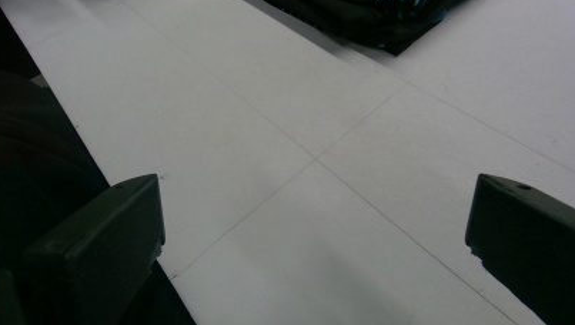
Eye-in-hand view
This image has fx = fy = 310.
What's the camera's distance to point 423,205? 17.3 centimetres
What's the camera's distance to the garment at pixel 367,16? 23.4 centimetres
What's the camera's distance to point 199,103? 23.8 centimetres
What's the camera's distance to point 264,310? 15.3 centimetres
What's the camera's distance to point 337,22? 24.1 centimetres
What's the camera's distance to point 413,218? 17.0 centimetres
